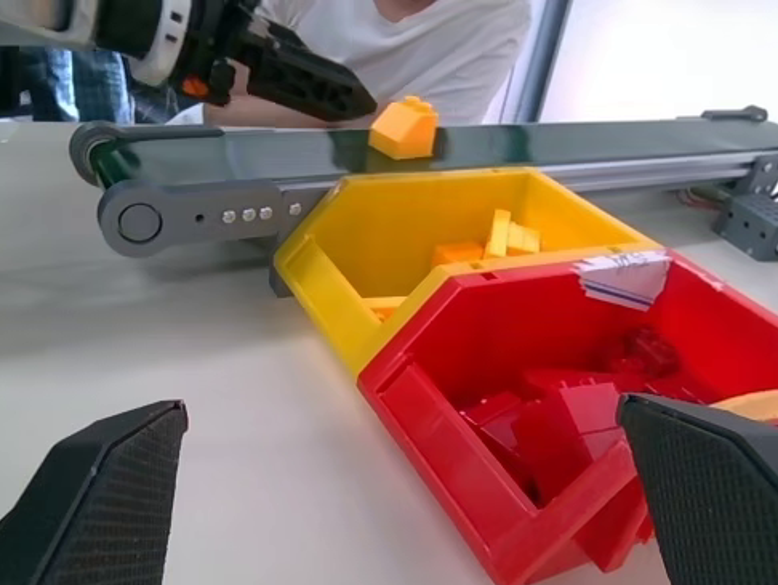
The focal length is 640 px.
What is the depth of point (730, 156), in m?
0.547
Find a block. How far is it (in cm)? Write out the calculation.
Position in the image: (404, 132)
Edges: (375, 123), (436, 133)
Span in pixels = sqrt((436 - 375)^2 + (133 - 123)^2) = 62 px
True span: about 4.3 cm
Distance = focal length * true span / span in pixels = 640 * 4.3 / 62 = 44.4 cm
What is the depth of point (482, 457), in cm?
23.9
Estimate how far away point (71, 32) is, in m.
0.294
